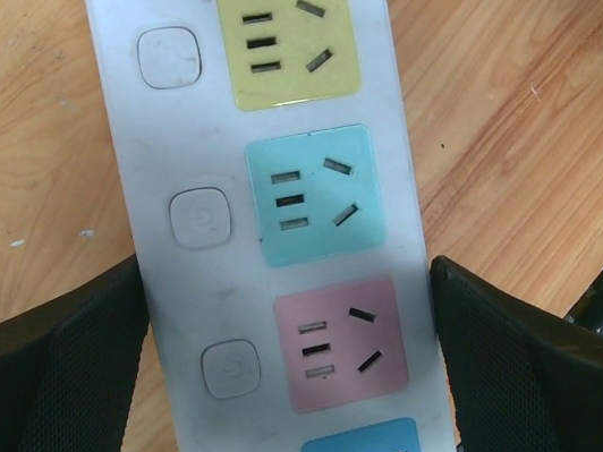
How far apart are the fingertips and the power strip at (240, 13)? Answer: 7.3 centimetres
